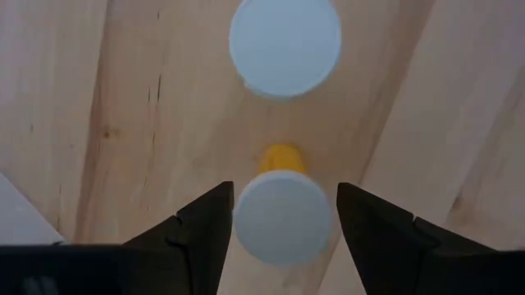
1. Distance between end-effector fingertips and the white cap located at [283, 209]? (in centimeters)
3.4 centimetres
